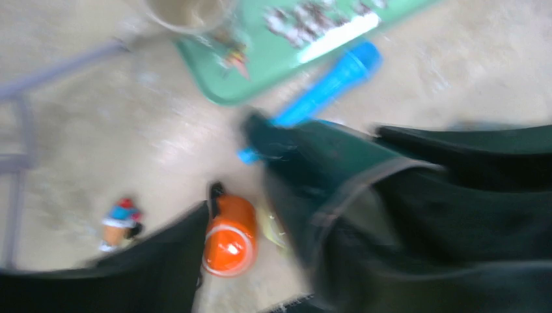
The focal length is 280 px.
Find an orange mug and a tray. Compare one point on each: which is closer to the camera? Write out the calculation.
Orange mug: at (230, 238), depth ≈ 35.4 cm
Tray: at (275, 59), depth ≈ 39.1 cm
Compare the depths: 35.4 < 39.1
Answer: orange mug
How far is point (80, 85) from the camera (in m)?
0.387
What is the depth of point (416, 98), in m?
0.417
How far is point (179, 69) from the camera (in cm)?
39.1
